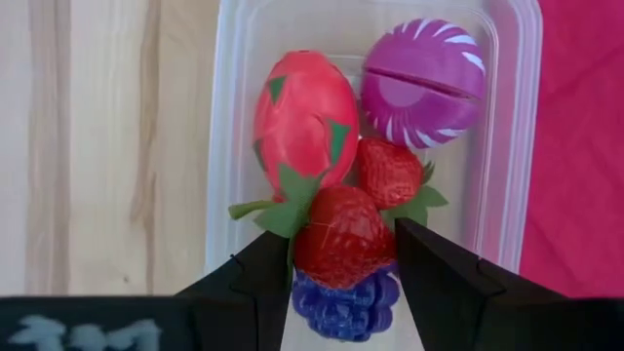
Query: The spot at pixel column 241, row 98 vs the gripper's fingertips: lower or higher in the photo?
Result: higher
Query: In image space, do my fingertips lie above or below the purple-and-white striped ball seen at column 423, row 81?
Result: below
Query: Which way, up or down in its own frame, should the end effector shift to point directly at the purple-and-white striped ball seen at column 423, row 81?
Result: up
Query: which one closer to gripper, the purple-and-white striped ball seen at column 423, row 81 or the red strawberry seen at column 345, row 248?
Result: the red strawberry
